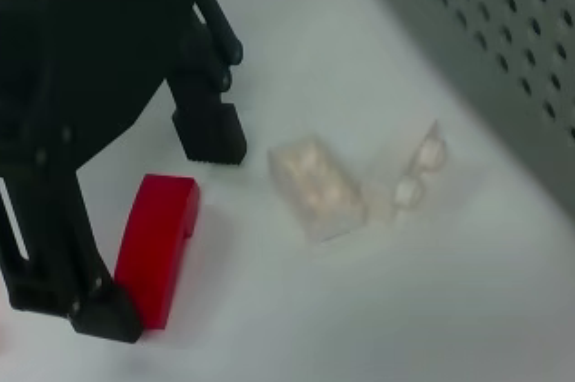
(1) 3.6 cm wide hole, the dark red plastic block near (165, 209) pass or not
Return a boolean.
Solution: true
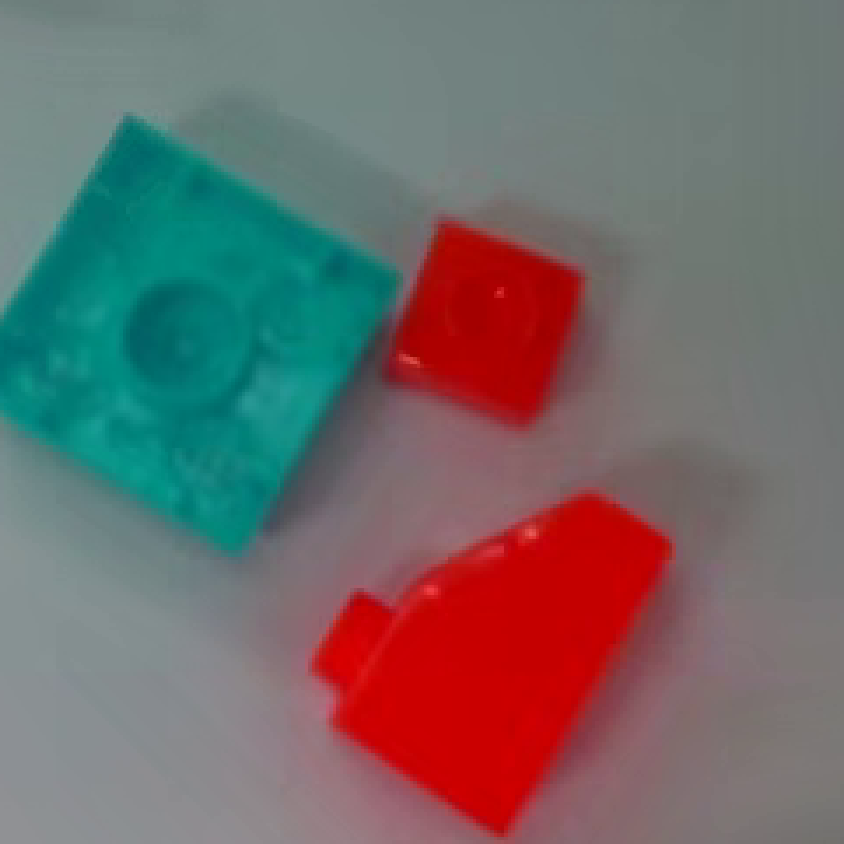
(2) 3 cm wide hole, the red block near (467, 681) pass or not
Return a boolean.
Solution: true
